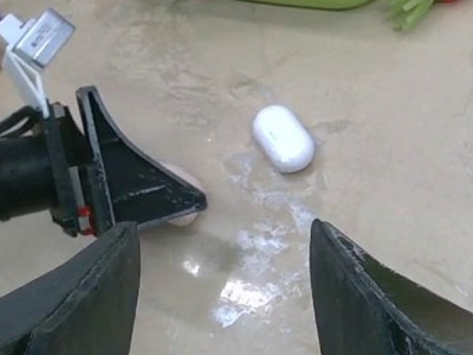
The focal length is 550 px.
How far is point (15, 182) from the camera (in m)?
0.348
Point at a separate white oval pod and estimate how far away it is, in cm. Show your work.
Location: (282, 137)
Edges: (265, 152), (301, 125)
Size in the image = sqrt((301 - 265)^2 + (152 - 125)^2) = 45 px
Physical size ≈ 3.9 cm
Distance = focal length * physical size / size in the image = 550 * 3.9 / 45 = 47.7 cm
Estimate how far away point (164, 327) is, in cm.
43.5
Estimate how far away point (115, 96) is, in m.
0.563
